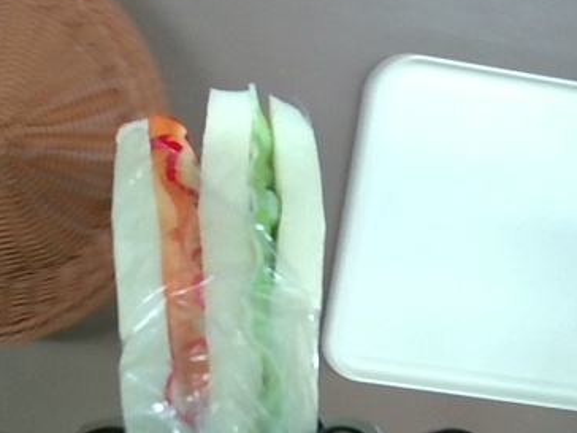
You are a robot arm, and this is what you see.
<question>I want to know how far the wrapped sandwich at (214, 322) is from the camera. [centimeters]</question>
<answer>Approximately 12.6 centimeters</answer>
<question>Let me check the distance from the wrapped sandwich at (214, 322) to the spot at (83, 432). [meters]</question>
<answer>Approximately 0.033 meters</answer>
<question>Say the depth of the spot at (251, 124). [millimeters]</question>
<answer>Approximately 154 millimeters</answer>
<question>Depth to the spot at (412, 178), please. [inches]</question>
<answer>Approximately 18.9 inches</answer>
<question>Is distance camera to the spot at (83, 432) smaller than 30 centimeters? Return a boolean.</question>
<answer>True</answer>
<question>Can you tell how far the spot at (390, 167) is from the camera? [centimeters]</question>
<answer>Approximately 47.7 centimeters</answer>
